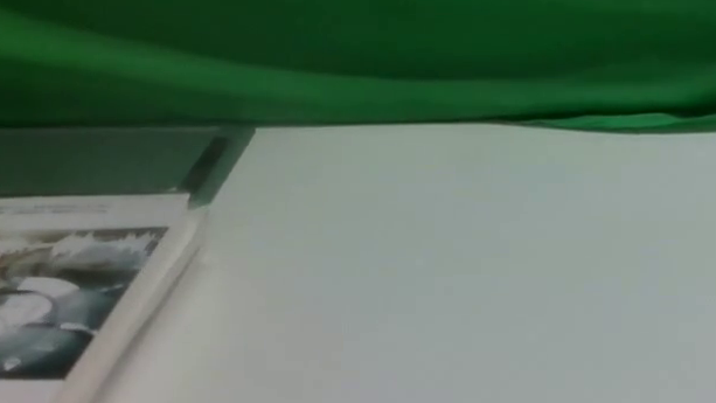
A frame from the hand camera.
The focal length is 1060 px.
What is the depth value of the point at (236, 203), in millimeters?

503 mm

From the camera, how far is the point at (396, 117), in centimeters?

57.8 cm

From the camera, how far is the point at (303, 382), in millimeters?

383 mm

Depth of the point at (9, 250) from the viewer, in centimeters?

46.2 cm

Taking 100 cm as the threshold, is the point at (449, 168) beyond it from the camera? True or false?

false

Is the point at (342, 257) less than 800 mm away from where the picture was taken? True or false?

true

